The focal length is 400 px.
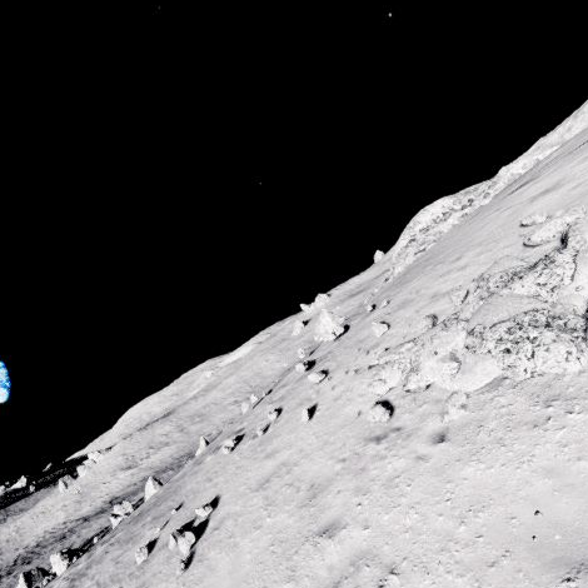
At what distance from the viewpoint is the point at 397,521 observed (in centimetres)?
605

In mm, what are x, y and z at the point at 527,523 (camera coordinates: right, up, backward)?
(2643, -2608, -4865)

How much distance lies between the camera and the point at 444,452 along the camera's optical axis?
6.55m

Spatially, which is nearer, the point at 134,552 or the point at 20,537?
the point at 134,552

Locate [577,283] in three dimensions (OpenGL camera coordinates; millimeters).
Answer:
(5062, 207, -7501)

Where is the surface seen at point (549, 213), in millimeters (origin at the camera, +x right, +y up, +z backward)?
(6941, 2222, -11256)

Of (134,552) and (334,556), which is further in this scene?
(134,552)

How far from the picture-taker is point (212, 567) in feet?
27.0

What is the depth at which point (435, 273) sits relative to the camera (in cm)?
1367

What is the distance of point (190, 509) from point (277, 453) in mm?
3251

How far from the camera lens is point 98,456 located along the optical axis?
256ft

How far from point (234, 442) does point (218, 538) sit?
4.36 meters

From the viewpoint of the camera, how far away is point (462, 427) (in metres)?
6.75

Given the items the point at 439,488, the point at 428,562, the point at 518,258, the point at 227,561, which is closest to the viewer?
the point at 428,562

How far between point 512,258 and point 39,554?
187ft

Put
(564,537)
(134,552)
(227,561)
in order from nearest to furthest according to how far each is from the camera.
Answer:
1. (564,537)
2. (227,561)
3. (134,552)

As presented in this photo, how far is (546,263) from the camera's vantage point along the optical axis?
8361mm

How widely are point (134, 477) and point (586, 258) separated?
215 feet

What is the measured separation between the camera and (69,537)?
44.2m

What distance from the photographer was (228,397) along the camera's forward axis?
72012 millimetres

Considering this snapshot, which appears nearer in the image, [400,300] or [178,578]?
[178,578]

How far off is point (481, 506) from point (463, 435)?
129 cm

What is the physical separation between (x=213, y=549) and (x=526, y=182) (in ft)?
53.0
